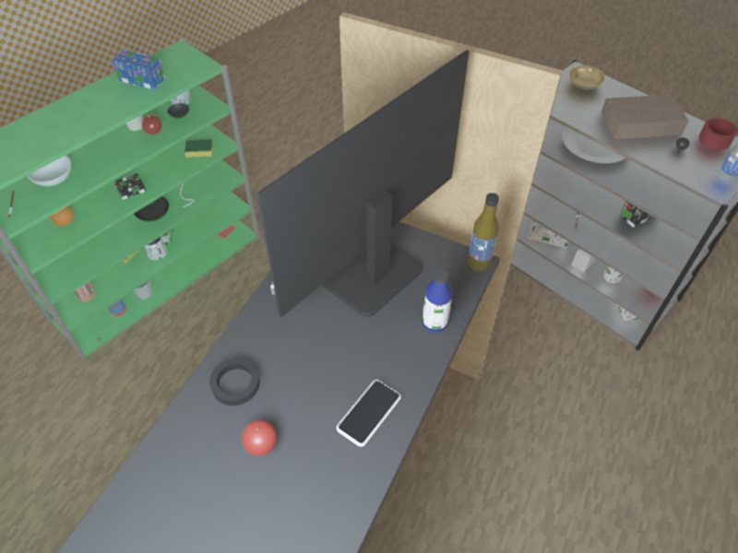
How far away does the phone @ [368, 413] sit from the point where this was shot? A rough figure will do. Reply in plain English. Roughly 5 feet.
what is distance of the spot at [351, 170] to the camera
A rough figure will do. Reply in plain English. I'd say 4 feet.
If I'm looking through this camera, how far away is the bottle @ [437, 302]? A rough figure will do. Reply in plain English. 5 feet from the camera.
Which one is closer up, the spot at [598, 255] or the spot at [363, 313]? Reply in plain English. The spot at [363, 313] is in front.
